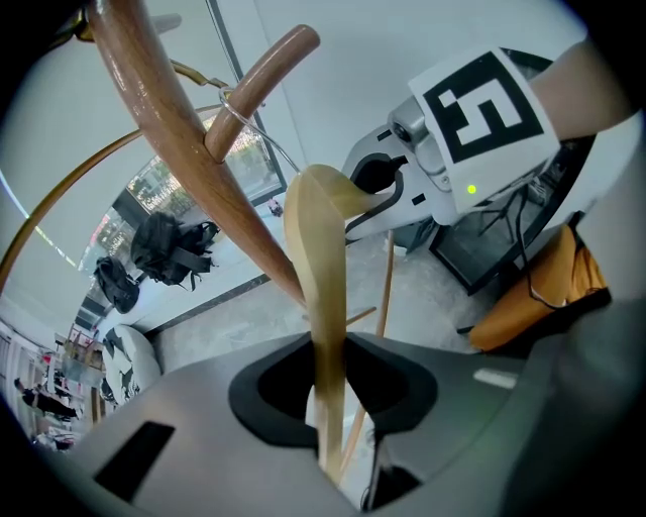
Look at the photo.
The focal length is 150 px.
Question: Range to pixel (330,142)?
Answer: The depth is 52 cm.

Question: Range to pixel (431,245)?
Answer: The depth is 84 cm.

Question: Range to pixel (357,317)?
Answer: The depth is 78 cm.

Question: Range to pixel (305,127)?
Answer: The depth is 45 cm.

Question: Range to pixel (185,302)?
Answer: The depth is 82 cm.

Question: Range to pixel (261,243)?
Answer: The depth is 13 cm.

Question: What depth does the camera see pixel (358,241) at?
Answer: Somewhere near 106 cm.

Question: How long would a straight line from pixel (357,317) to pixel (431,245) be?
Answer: I'd say 64 cm.

